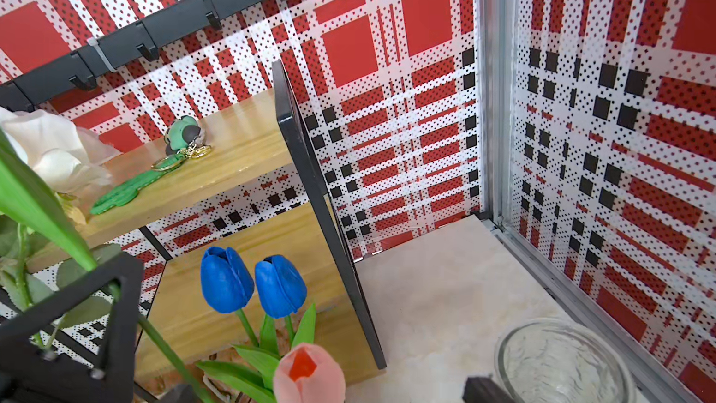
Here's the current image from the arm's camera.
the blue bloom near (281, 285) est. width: 3.2 centimeters
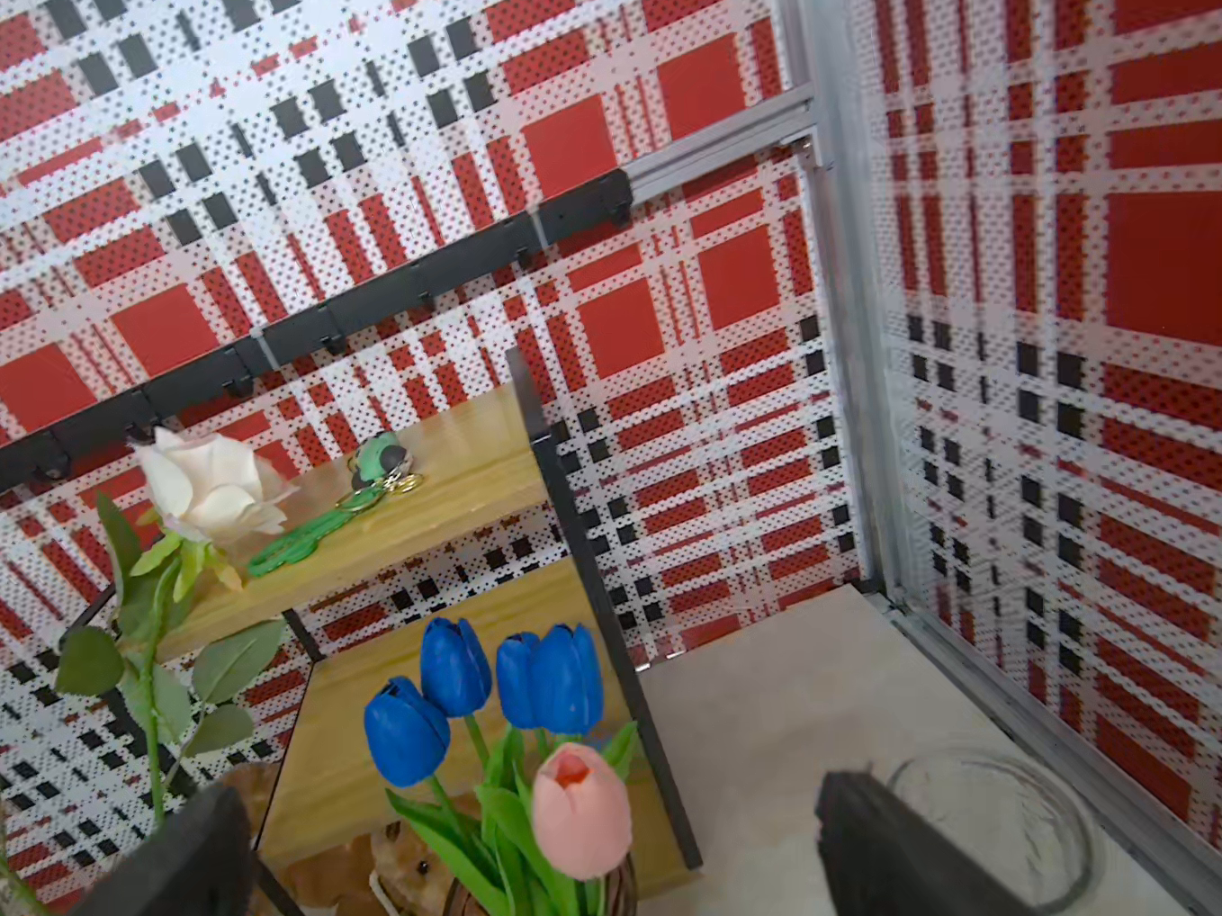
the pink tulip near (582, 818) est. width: 3.2 centimeters
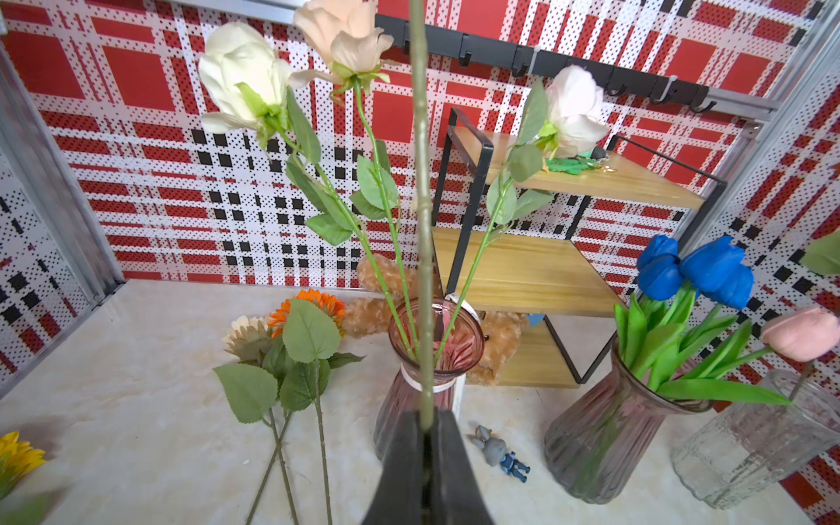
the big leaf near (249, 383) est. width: 7.4 centimeters
